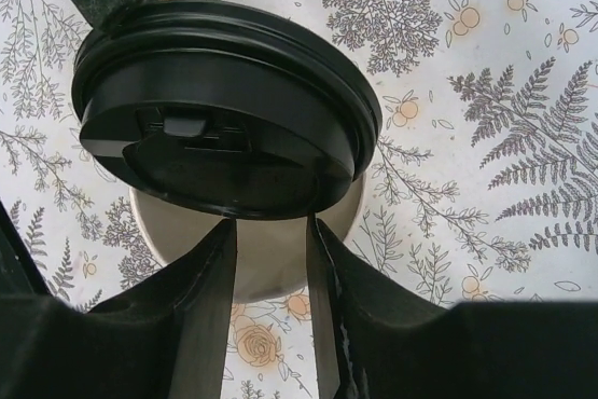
Side to side, the width of the black lid seen at [218, 107] is about 8 centimeters.
